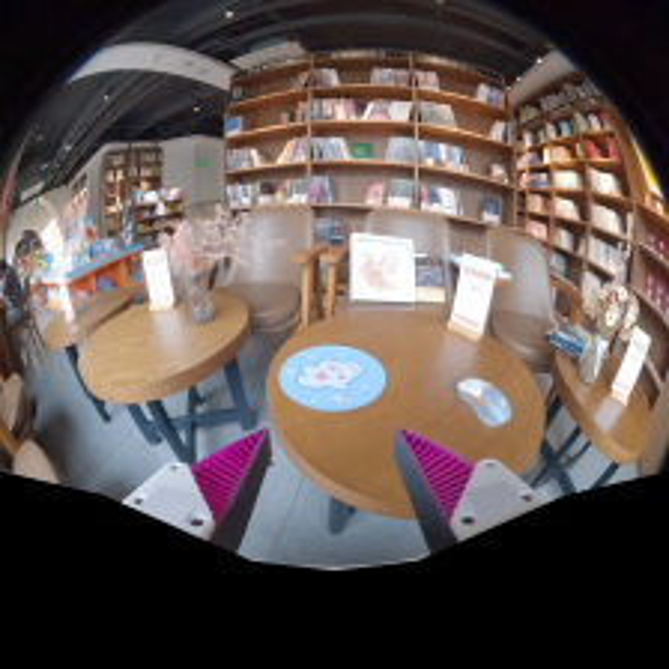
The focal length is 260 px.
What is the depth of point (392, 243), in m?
1.09
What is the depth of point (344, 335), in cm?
64.3
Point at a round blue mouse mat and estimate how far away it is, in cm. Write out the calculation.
Pixel: (333, 374)
Edge pixels: (279, 379), (383, 379)
Apparent size = 383 - 279 = 104 px
Physical size ≈ 20.1 cm
Distance from the camera = focal length × physical size / apparent size = 260 × 20.1 / 104 = 50.2 cm
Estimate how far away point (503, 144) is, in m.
1.33
